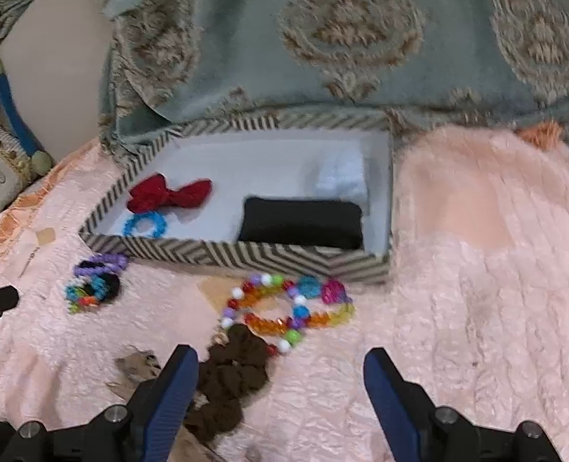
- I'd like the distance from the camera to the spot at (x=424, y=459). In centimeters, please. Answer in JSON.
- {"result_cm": 5.5}
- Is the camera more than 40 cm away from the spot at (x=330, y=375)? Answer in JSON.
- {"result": false}
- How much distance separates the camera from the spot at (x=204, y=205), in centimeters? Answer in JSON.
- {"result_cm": 34.2}
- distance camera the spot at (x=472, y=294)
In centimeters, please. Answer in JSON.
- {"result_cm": 20.5}
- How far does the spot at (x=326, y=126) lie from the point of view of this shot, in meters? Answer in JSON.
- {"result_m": 0.387}
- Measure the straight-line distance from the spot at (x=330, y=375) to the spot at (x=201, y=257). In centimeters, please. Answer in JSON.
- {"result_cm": 14.8}
